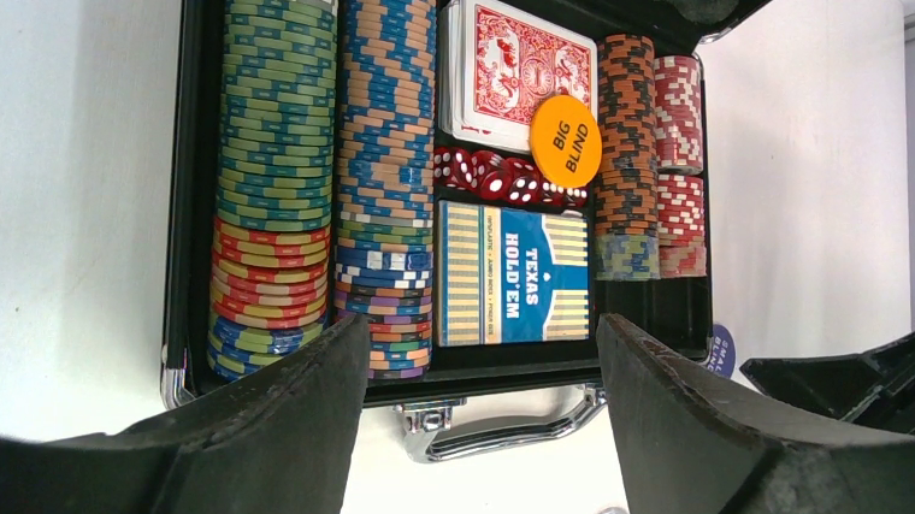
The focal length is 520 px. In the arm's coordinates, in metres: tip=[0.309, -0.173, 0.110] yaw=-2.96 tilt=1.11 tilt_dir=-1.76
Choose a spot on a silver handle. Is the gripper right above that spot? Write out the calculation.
Silver handle: pixel (424, 415)
Where the gripper would land: (395, 324)
Error right in the image ≈ 0.021 m
Error up in the image ≈ -0.038 m
Image right, in the arm's axes = (cos(yaw), sin(yaw)) = (cos(-2.96), sin(-2.96)) = (-0.984, -0.181)
Image up, in the arm's axes = (-sin(yaw), cos(yaw)) = (0.181, -0.984)
Move = error right × image right + error up × image up = 0.021 × (-0.984, -0.181) + (-0.038) × (0.181, -0.984) = (-0.028, 0.034) m
New position = tip + move = (0.309, -0.173) + (-0.028, 0.034) = (0.281, -0.139) m
Length of the move = √((-0.028)² + 0.034²) = 0.044 m
Lined up (within 0.02 m)? 0.044 ≥ 0.02, so no
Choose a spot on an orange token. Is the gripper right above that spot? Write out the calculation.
Orange token: pixel (566, 142)
Where the gripper would land: (395, 324)
Error right in the image ≈ 0.100 m
Error up in the image ≈ 0.094 m
Image right, in the arm's axes = (cos(yaw), sin(yaw)) = (cos(-2.96), sin(-2.96)) = (-0.984, -0.181)
Image up, in the arm's axes = (-sin(yaw), cos(yaw)) = (0.181, -0.984)
Move = error right × image right + error up × image up = 0.100 × (-0.984, -0.181) + 0.094 × (0.181, -0.984) = (-0.081, -0.111) m
New position = tip + move = (0.309, -0.173) + (-0.081, -0.111) = (0.228, -0.284) m
Length of the move = √((-0.081)² + (-0.111)²) = 0.137 m
Lined up (within 0.02 m)? 0.137 ≥ 0.02, so no
